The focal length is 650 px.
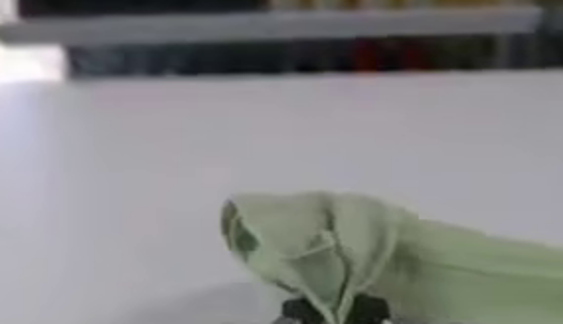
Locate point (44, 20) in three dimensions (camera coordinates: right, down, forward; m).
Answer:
(-0.394, -0.235, 1.085)

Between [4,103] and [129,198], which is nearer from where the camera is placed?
[129,198]

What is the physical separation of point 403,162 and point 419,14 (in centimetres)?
68.0

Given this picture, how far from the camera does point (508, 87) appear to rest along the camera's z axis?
49.8 cm

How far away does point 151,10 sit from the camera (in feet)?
3.54

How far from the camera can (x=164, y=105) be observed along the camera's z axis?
1.650 ft

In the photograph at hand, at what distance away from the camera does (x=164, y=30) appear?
1.07 m

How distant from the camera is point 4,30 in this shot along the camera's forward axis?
109.4 cm

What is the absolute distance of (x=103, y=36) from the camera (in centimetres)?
108.7

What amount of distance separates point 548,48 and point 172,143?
0.77 m

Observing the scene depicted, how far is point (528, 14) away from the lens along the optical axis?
39.64 inches

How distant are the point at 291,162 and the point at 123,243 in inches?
4.72

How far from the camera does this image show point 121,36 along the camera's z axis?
1084 mm

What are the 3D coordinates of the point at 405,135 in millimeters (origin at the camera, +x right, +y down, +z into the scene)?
(83, -18, 436)

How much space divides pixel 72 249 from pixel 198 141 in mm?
134

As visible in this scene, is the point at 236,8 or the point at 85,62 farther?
the point at 85,62

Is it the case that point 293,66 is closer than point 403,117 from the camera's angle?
No

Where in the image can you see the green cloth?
(490, 291)
